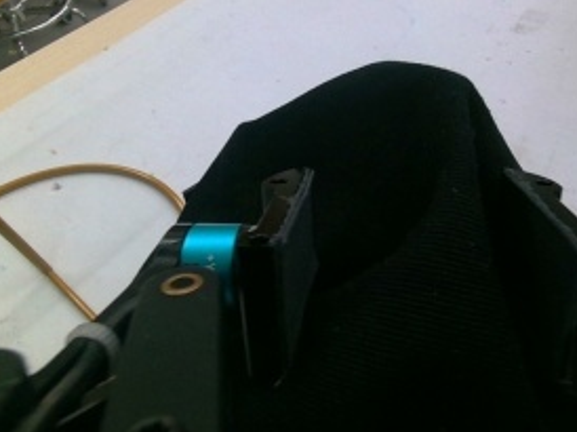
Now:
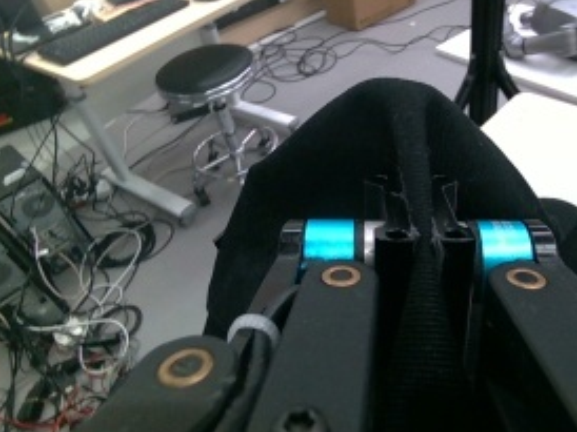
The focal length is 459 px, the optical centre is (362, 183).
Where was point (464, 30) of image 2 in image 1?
out of view
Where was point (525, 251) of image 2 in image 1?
on the gripper
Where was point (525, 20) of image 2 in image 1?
out of view
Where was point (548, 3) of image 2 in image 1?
out of view
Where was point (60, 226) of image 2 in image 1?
out of view
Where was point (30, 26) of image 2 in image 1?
out of view
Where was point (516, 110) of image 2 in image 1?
out of view
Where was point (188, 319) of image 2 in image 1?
out of view
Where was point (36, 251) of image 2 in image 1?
out of view
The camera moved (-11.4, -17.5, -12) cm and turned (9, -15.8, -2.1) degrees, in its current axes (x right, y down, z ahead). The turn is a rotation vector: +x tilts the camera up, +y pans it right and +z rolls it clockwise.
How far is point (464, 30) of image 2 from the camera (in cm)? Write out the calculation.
In image 1: out of view, so can't triangulate
Estimated depth ≈ 251.1 cm
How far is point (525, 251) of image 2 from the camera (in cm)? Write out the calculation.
In image 1: it moves with the camera, so can't triangulate
Estimated depth ≈ 8.5 cm
